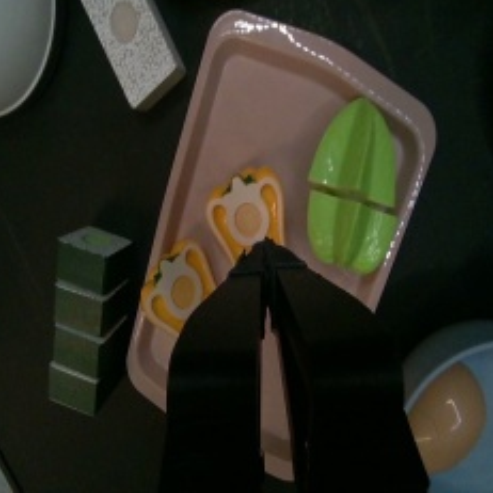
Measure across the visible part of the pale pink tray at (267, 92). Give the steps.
Actual size ≈ 15.2 cm
Edges: (183, 136), (414, 198)
Size in the image = sqrt((414 - 183)^2 + (198 - 136)^2) = 239 px
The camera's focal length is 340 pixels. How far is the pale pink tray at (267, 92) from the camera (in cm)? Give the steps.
Depth = focal length * actual size / size in the image = 340 * 15.2 / 239 = 21.6 cm
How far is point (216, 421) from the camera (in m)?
0.07
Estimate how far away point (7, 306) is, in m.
0.28
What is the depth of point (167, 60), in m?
0.21
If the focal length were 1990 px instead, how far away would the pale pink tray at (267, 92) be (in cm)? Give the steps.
Depth = focal length * actual size / size in the image = 1990 * 15.2 / 239 = 126.6 cm
